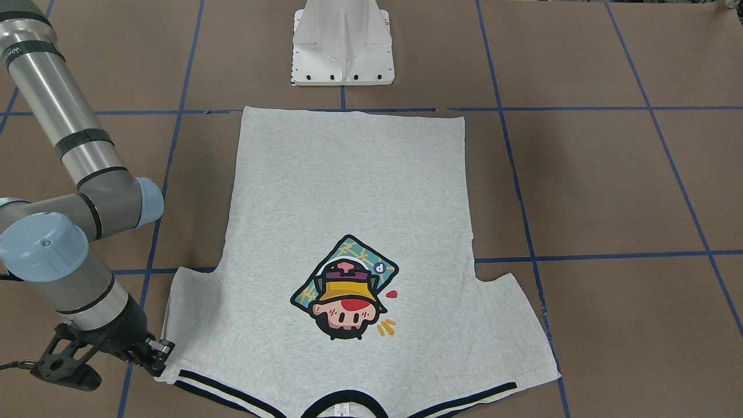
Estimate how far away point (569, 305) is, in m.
0.817
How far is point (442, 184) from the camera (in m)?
0.920
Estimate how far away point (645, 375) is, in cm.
77.1
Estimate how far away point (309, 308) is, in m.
0.791
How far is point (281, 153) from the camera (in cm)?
91.9
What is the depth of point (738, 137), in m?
1.021
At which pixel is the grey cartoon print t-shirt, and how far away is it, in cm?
(345, 283), 81.5 cm
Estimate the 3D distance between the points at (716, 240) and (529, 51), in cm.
64.9
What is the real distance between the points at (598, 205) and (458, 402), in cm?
54.6
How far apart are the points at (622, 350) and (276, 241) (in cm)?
72.6
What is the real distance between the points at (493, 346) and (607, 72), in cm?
82.4
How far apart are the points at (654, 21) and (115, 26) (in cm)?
153.6
